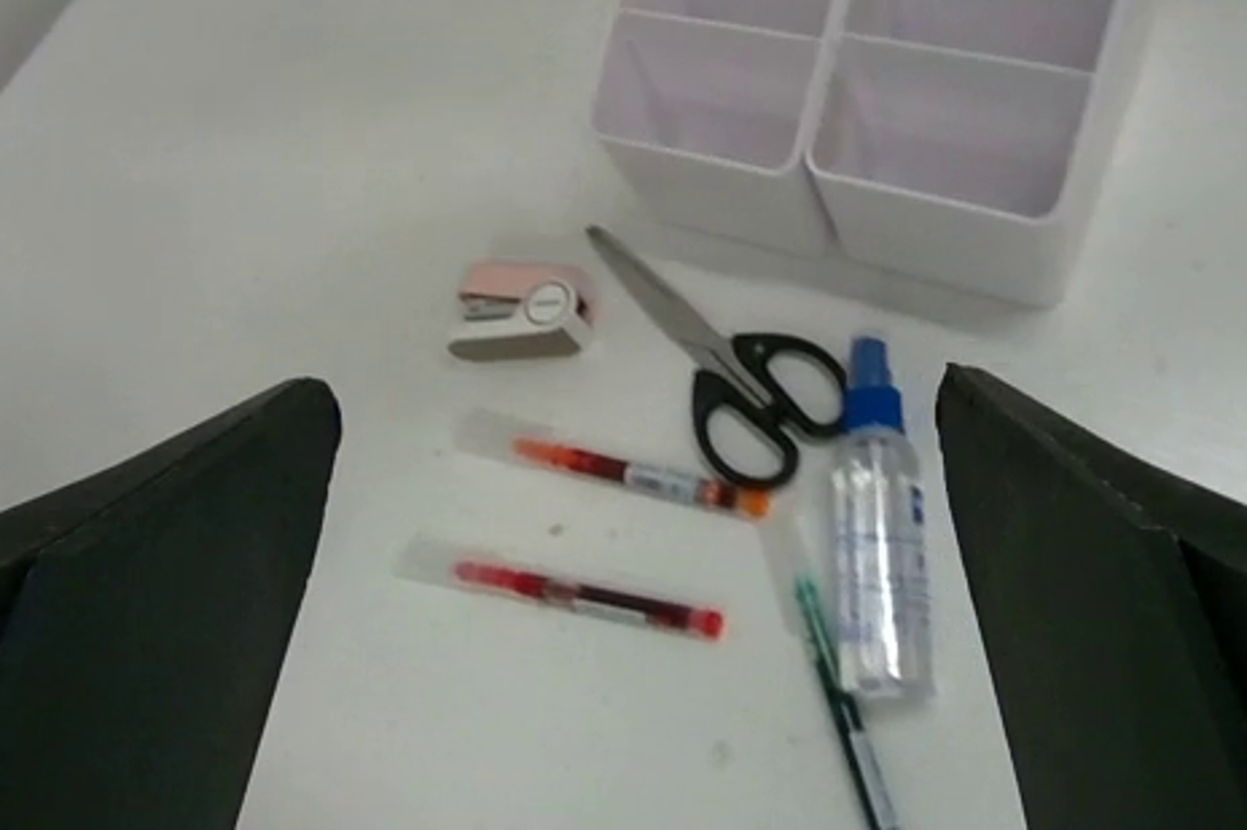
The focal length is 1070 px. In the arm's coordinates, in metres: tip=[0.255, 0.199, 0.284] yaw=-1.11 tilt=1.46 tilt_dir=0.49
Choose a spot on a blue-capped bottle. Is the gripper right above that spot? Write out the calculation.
Blue-capped bottle: at (877, 490)
Going straight down, the gripper lands at: (904, 719)
Error right in the image ≈ 0.003 m
Error up in the image ≈ 0.070 m
Image right, in the arm's axes = (cos(yaw), sin(yaw)) = (cos(-1.11), sin(-1.11)) = (0.445, -0.896)
Image up, in the arm's axes = (-sin(yaw), cos(yaw)) = (0.896, 0.445)
Move = error right × image right + error up × image up = 0.003 × (0.445, -0.896) + 0.070 × (0.896, 0.445) = (0.064, 0.028) m
Target = tip + move = (0.255, 0.199) + (0.064, 0.028) = (0.319, 0.227) m
Distance to move = √(0.064² + 0.028²) = 0.070 m
Lined up (within 0.02 m)? 0.070 ≥ 0.02, so no
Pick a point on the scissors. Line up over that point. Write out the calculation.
Scissors: at (735, 382)
Going straight down, the gripper lands at: (904, 719)
Error right in the image ≈ -0.051 m
Error up in the image ≈ 0.130 m
Image right, in the arm's axes = (cos(yaw), sin(yaw)) = (cos(-1.11), sin(-1.11)) = (0.445, -0.896)
Image up, in the arm's axes = (-sin(yaw), cos(yaw)) = (0.896, 0.445)
Move = error right × image right + error up × image up = -0.051 × (0.445, -0.896) + 0.130 × (0.896, 0.445) = (0.094, 0.104) m
Target = tip + move = (0.255, 0.199) + (0.094, 0.104) = (0.349, 0.303) m
Distance to move = √(0.094² + 0.104²) = 0.140 m
Lined up already (within 0.02 m)? 0.140 ≥ 0.02, so no
